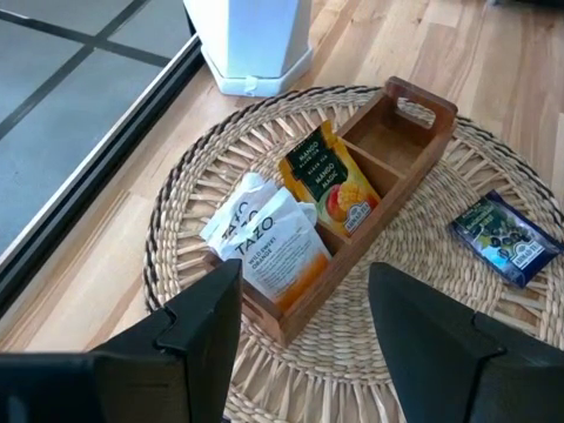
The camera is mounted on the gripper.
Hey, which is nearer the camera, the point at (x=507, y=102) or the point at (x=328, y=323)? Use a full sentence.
Between the point at (x=507, y=102) and the point at (x=328, y=323), the one closer to the camera is the point at (x=328, y=323).
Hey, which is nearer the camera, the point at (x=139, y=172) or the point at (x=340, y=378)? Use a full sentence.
Between the point at (x=139, y=172) and the point at (x=340, y=378), the one closer to the camera is the point at (x=340, y=378).
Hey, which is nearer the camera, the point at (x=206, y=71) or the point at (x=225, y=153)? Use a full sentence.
Between the point at (x=206, y=71) and the point at (x=225, y=153), the one closer to the camera is the point at (x=225, y=153).
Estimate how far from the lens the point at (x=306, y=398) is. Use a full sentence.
From the viewpoint of this photo, the point at (x=306, y=398) is 10.7 inches away.
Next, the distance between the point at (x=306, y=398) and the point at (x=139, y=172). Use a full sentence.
The distance of the point at (x=306, y=398) from the point at (x=139, y=172) is about 10.6 inches.
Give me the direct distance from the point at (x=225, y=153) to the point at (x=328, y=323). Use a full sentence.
A straight line from the point at (x=225, y=153) to the point at (x=328, y=323) would be 8.0 inches long.
